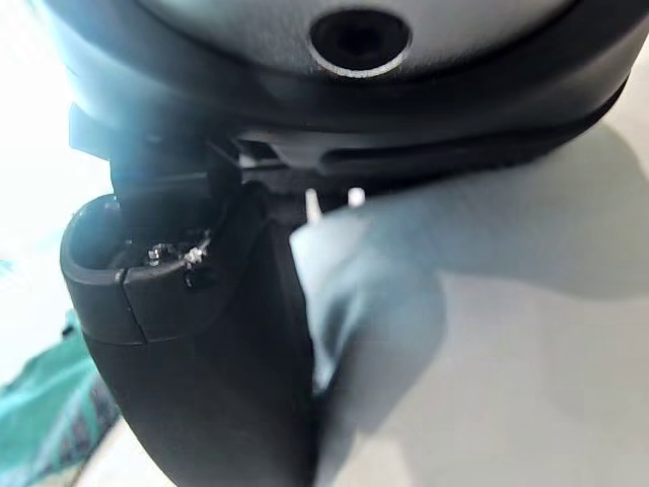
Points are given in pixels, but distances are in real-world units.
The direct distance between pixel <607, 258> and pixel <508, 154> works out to 3.2 centimeters.
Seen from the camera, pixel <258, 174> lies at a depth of 7.4 centimeters.
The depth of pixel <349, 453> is 7.1 centimeters.
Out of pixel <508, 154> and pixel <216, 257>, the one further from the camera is pixel <508, 154>.
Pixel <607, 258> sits 6.8 centimeters from the camera.
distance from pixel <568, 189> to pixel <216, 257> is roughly 9.2 centimeters
